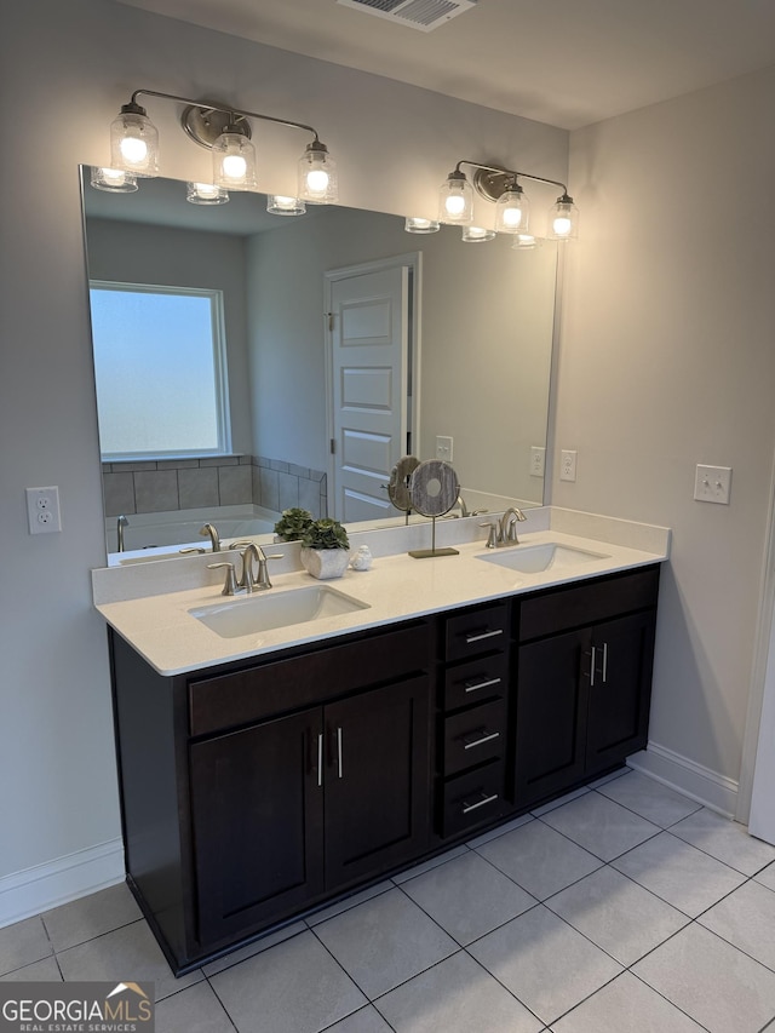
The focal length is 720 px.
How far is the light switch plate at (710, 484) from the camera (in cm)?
246.5
